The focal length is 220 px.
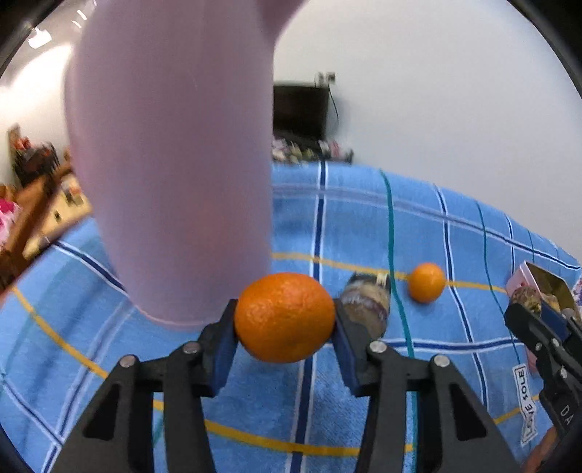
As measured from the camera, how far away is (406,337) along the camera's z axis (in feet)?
0.50

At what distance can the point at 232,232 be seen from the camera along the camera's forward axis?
0.13 meters

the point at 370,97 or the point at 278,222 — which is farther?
the point at 370,97

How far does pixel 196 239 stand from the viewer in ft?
0.39

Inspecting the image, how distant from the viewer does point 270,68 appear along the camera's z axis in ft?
0.30

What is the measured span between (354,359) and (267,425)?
8.0 centimetres

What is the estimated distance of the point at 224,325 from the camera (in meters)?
0.09

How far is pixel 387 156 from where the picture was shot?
1.29 m

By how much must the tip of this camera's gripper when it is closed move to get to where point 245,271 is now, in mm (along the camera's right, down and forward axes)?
(-27, -19, 22)

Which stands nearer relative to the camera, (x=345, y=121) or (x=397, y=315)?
(x=397, y=315)

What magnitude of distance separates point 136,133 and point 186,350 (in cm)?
9.4

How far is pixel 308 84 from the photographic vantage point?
1.33 meters

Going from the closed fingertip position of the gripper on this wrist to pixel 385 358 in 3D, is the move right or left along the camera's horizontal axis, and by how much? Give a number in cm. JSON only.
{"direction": "right", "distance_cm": 3.8}

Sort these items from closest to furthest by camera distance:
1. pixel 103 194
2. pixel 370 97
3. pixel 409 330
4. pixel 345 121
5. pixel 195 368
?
pixel 195 368
pixel 103 194
pixel 409 330
pixel 370 97
pixel 345 121

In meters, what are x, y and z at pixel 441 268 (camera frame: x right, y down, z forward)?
(0.181, 0.022, 0.209)

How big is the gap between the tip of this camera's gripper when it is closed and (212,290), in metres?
0.05

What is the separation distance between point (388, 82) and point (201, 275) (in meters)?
1.58

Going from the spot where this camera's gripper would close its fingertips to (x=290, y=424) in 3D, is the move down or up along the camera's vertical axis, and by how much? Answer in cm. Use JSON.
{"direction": "down", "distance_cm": 7.1}

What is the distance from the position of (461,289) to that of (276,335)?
232 mm

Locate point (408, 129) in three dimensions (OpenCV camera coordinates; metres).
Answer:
(0.776, -0.748, 1.091)

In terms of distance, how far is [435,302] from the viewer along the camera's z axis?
0.18 m

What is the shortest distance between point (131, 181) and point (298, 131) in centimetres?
178.4

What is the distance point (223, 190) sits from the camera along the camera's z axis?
0.11 metres

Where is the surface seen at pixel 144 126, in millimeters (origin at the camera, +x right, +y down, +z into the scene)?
(-61, -53, 71)

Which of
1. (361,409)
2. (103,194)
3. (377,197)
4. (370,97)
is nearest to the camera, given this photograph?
(103,194)

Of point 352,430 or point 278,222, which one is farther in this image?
point 278,222

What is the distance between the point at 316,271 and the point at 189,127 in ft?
0.52
